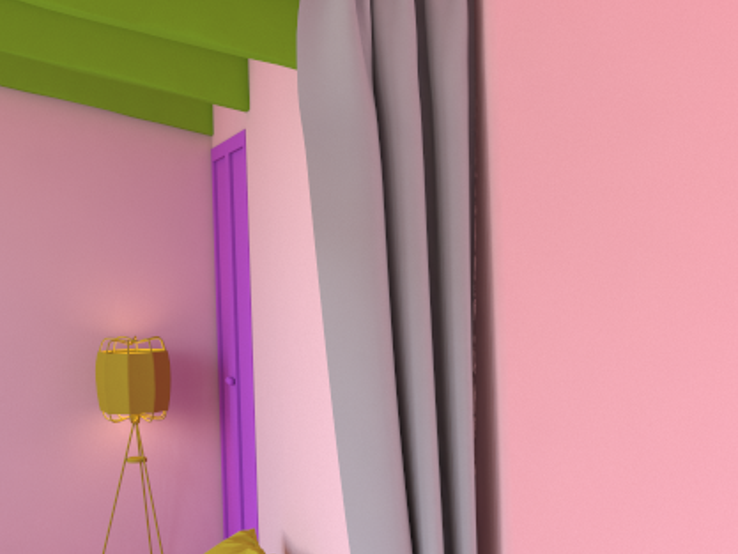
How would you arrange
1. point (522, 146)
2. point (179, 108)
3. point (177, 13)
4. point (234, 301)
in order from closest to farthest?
point (522, 146)
point (177, 13)
point (234, 301)
point (179, 108)

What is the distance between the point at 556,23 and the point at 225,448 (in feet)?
20.3

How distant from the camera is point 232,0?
5695 mm

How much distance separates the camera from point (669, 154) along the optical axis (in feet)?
11.7

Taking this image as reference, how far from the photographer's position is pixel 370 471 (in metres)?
3.56

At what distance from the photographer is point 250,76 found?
7.48 m

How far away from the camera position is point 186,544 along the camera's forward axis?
30.8 ft

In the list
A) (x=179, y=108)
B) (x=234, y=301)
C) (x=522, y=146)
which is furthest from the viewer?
(x=179, y=108)

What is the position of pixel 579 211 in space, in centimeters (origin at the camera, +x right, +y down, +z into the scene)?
(46, -14, 353)

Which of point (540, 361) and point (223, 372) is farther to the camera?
point (223, 372)

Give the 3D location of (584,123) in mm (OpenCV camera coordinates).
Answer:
(469, -339, 3525)

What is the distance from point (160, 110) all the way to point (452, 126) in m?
5.88

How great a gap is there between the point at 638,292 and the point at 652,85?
46 cm

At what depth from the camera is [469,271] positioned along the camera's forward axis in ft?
11.5

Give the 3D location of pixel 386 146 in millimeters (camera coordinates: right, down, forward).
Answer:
(38, -294, 3543)

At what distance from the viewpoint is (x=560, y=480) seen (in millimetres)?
3530

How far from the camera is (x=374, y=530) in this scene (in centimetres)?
357

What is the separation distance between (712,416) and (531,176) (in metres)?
0.67

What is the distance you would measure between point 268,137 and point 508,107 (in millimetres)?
3555

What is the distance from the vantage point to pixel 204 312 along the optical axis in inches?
370

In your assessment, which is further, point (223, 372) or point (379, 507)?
point (223, 372)

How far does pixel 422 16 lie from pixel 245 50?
2201 mm

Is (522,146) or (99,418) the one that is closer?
(522,146)
